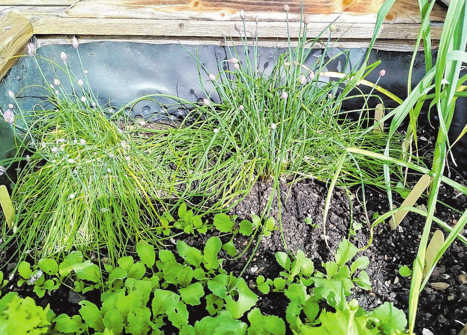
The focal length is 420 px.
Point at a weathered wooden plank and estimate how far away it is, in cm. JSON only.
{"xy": [210, 27], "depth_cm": 97.8}
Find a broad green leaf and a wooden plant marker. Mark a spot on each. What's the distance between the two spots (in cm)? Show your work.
Broad green leaf: pixel (240, 300), depth ≈ 64.0 cm
Wooden plant marker: pixel (410, 200), depth ≈ 74.0 cm
Gap in the image plane ≈ 33.2 cm
Depth gap = 74.0 - 64.0 = 10.0 cm
Distance = sqrt(gap in the image plane^2 + depth gap^2) = sqrt(33.2^2 + 10.0^2) = 34.7 cm
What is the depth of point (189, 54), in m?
1.02
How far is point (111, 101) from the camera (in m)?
1.06
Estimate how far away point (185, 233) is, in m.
0.83
